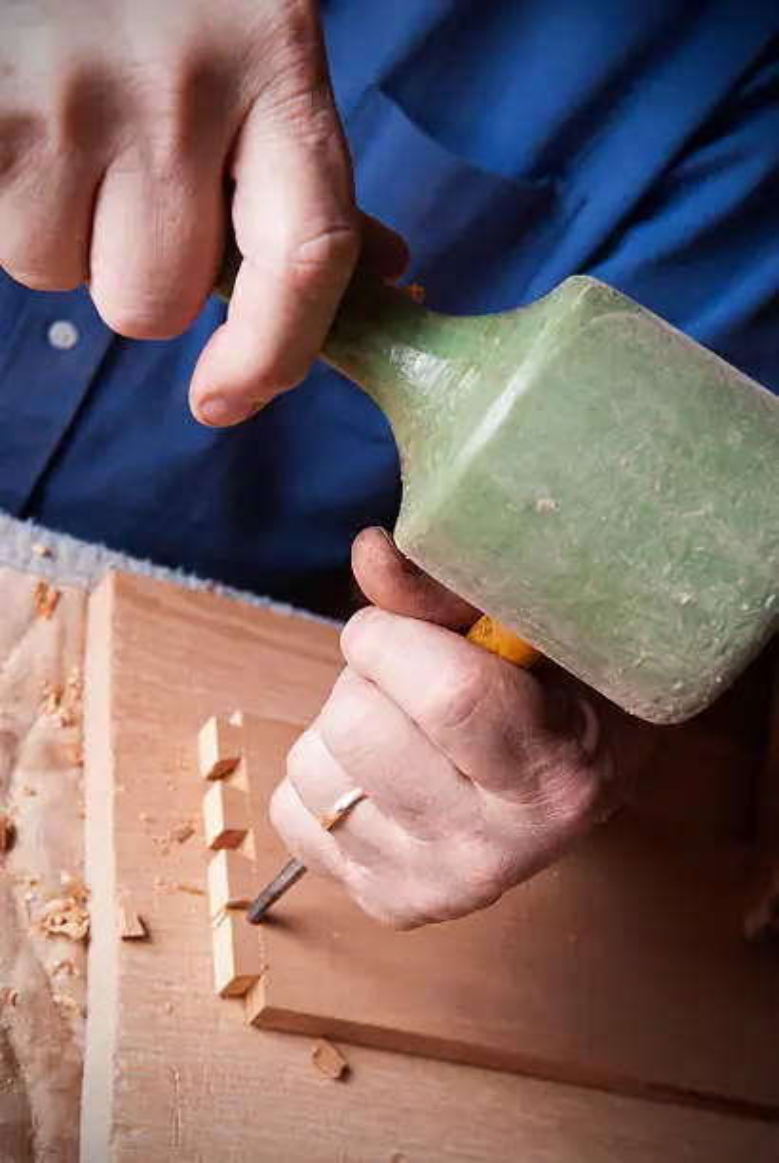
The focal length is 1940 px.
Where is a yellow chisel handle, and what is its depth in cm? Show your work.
Location: (502, 643)
Edges: (472, 626), (536, 660)
Span in the image = sqrt((536 - 472)^2 + (660 - 626)^2) = 72 px
Physical span: about 2.3 cm
Distance from the camera = focal length * physical span / span in the image = 1940 * 2.3 / 72 = 62.0 cm
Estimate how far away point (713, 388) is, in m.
0.52
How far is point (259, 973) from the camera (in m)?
0.66
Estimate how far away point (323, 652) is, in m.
0.78
